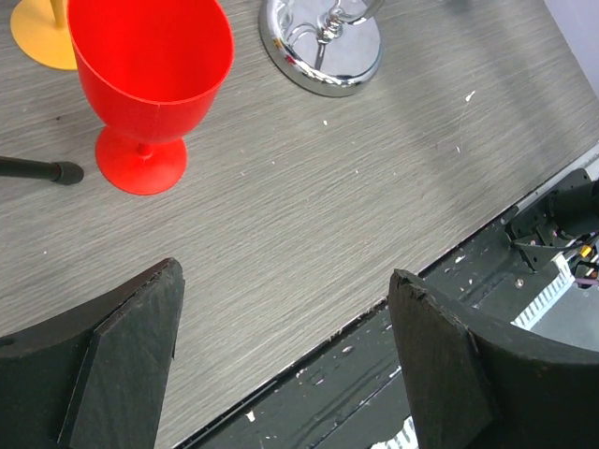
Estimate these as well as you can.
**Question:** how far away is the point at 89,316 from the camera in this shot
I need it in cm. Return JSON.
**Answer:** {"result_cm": 9.1}

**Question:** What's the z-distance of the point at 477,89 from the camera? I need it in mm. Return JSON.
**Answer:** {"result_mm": 551}

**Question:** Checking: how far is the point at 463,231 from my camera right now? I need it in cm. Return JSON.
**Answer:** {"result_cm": 47.9}

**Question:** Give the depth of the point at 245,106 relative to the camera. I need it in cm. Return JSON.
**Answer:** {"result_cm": 40.2}

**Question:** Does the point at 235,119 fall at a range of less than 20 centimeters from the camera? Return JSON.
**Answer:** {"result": false}

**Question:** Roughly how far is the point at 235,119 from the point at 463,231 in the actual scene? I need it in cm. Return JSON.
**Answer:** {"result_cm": 29.2}

